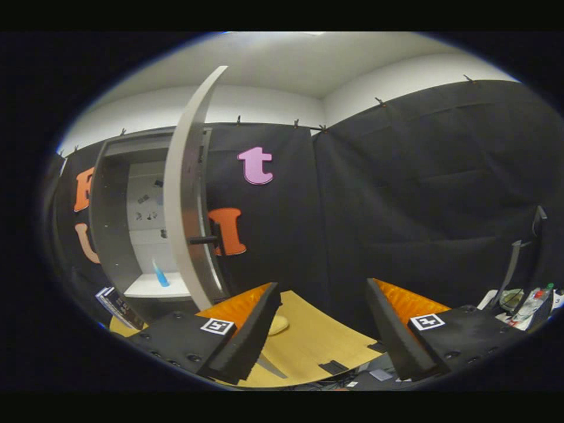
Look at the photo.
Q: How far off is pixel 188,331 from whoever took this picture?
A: 6.7 centimetres
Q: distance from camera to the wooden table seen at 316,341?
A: 52.2 centimetres
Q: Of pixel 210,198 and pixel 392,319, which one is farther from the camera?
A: Pixel 210,198
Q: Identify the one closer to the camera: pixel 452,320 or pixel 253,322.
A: Pixel 452,320
